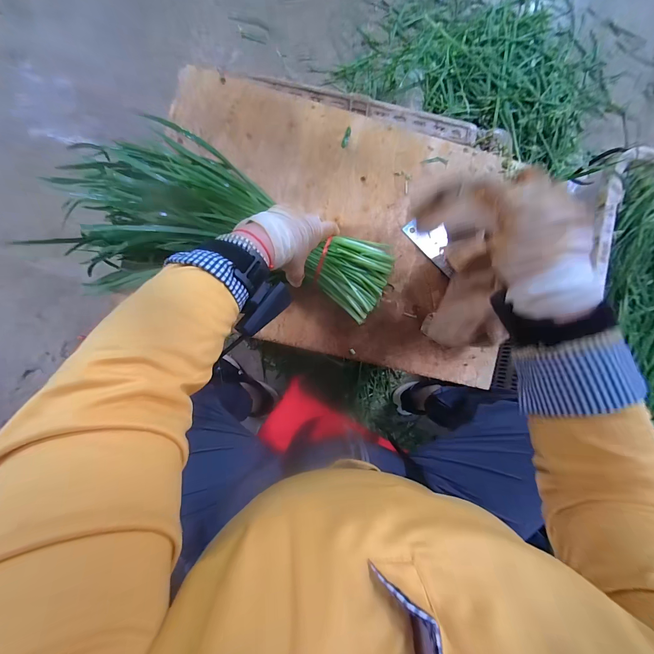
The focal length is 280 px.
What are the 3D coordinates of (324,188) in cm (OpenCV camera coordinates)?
(-0.4, -22.7, 46.2)

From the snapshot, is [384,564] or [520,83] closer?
[384,564]

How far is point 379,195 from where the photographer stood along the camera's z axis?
47.0cm

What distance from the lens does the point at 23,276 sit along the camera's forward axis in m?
0.731

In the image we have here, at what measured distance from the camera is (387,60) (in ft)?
2.816

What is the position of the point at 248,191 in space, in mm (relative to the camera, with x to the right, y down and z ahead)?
(-113, -195, 406)

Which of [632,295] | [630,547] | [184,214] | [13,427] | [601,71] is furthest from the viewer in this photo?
[601,71]

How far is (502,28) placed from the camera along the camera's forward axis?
2.146 ft

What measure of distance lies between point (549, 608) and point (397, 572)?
82 mm

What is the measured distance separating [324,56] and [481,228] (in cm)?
92.9

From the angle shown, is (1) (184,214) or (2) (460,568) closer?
(2) (460,568)

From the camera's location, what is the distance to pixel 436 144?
1.579 feet

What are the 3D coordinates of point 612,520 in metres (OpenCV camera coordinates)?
(0.227, 0.154, 0.224)

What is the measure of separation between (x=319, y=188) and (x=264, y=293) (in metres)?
0.253

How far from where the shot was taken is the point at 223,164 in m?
0.446

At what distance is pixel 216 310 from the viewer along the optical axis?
23.4cm

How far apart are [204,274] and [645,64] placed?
1577 mm

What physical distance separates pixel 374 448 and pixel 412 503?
8.05 inches

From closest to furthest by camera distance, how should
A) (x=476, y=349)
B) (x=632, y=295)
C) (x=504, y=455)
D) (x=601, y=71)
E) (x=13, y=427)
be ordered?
(x=13, y=427) < (x=504, y=455) < (x=476, y=349) < (x=632, y=295) < (x=601, y=71)

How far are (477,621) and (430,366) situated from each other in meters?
0.340

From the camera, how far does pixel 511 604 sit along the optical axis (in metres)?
0.157

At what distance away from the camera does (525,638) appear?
0.474 feet
